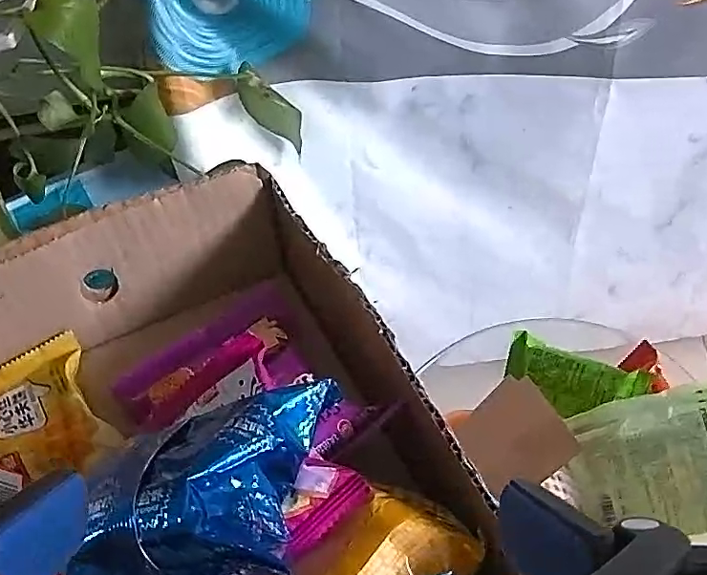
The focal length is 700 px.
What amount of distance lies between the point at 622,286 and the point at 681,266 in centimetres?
5.9

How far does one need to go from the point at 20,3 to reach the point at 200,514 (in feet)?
0.981

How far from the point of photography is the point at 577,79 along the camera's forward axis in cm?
45.3

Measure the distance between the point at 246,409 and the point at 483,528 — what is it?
93 mm

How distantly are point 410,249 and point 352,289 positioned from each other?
0.272 meters

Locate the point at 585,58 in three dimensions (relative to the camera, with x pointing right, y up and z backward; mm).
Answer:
(157, 152, -441)

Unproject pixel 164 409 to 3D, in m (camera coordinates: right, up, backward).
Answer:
(-0.076, -0.049, -0.277)

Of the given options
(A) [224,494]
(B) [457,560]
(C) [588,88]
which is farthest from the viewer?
(C) [588,88]

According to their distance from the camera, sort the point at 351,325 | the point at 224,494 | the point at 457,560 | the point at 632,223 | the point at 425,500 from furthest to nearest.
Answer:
the point at 632,223 → the point at 351,325 → the point at 425,500 → the point at 457,560 → the point at 224,494

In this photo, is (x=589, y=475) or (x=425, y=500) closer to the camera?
(x=425, y=500)

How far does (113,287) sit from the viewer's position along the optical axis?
0.332 metres

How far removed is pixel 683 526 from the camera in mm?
439

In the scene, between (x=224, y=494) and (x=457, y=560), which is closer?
(x=224, y=494)

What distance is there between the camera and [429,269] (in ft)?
1.881

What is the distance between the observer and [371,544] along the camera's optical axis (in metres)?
0.221

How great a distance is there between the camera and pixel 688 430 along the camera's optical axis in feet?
1.439

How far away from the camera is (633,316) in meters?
0.636

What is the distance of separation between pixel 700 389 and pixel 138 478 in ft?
1.291

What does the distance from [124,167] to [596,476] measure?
0.405m

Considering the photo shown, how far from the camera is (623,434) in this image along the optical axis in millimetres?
464

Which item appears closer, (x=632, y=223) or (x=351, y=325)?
(x=351, y=325)

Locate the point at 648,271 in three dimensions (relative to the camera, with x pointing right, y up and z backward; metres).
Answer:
(0.263, 0.014, -0.596)

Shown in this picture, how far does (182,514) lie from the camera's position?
6.87 inches
